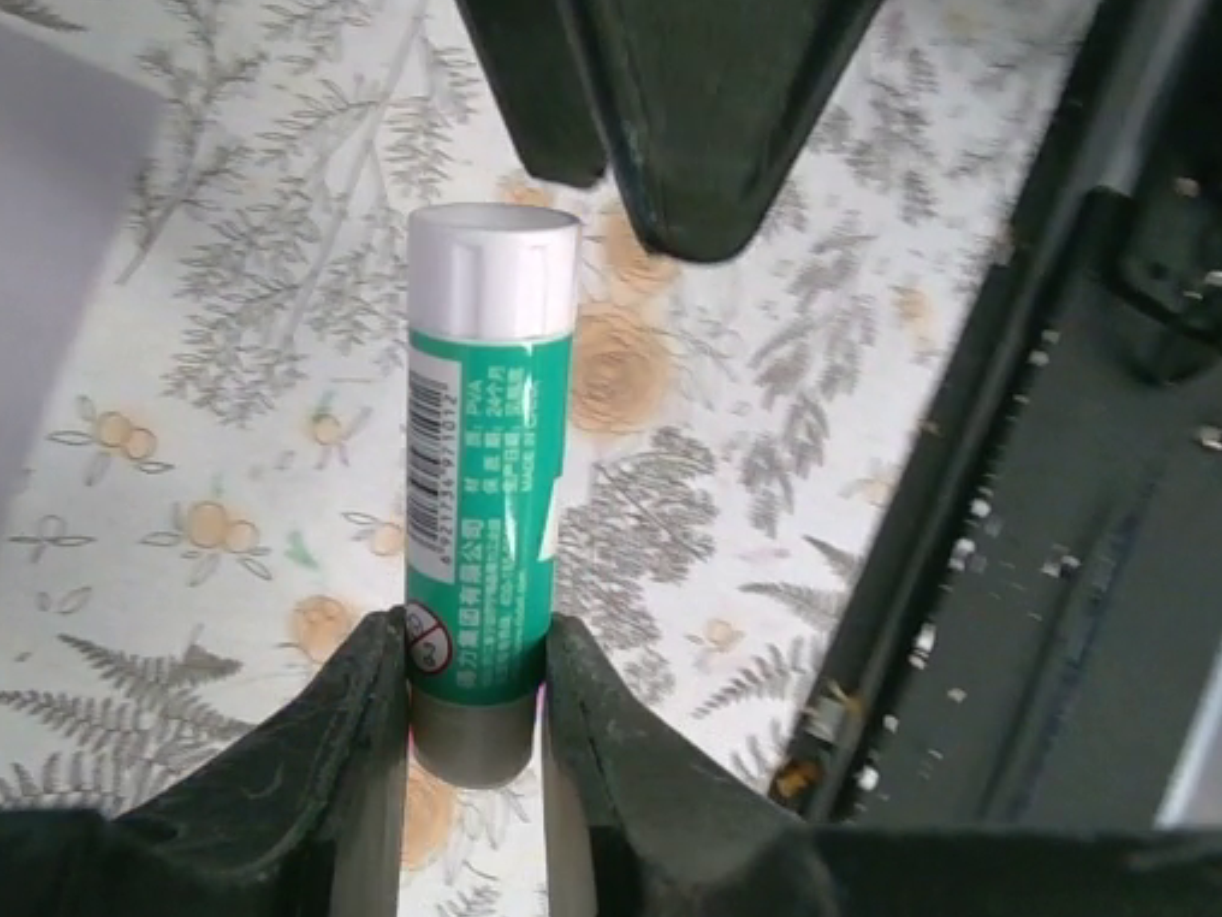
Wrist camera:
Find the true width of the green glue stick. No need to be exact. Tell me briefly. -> A grasp on the green glue stick requires a jaw opening of about 2 cm.
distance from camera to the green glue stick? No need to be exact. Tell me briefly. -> The green glue stick lies at roughly 11 cm from the camera.
